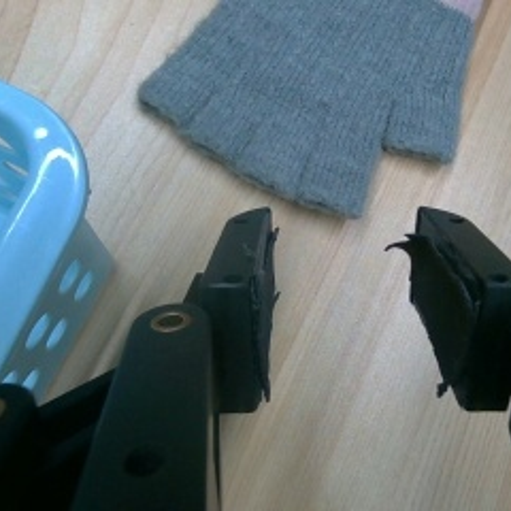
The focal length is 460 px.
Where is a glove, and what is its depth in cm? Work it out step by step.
Pixel: (301, 84)
Opposite edges: (152, 108), (458, 108)
Span in the image = 458 − 152 = 306 px
Real span ≈ 12.4 cm
Depth = focal length × real span / span in the image = 460 × 12.4 / 306 = 18.6 cm
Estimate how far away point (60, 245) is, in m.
0.07
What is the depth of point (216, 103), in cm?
17.3
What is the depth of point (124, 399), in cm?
5.9
